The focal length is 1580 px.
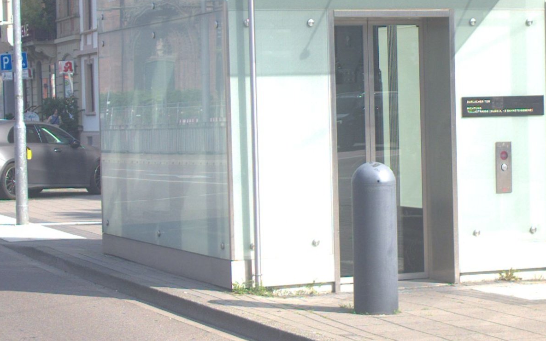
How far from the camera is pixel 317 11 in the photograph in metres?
12.0

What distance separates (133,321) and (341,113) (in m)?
2.23

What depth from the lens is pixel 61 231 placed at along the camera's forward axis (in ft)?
68.6

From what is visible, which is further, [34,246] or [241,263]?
[34,246]

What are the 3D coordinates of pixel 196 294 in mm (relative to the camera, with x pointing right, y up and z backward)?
(-616, -989, -12650)

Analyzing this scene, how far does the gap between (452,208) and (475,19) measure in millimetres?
1514

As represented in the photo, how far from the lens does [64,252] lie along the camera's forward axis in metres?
17.3

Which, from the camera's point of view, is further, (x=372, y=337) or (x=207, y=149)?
(x=207, y=149)

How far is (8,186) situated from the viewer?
1080 inches

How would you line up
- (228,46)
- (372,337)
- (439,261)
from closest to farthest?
(372,337) < (228,46) < (439,261)

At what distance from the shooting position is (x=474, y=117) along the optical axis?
12547mm

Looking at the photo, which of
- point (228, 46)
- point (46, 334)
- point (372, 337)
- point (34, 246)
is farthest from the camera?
point (34, 246)

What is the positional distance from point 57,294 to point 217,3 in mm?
3073

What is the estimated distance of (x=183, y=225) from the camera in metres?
13.2

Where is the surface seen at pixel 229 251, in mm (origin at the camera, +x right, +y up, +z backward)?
(-338, -630, -12280)

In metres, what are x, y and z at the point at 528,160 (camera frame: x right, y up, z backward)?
(2.05, 0.08, -12.77)

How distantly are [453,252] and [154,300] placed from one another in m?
2.44

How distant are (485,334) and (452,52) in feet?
9.77

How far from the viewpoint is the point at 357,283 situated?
40.2ft

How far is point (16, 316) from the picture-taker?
1210cm

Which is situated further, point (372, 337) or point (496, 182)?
point (496, 182)

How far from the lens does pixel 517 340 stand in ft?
32.7

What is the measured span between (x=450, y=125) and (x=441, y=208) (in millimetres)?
678
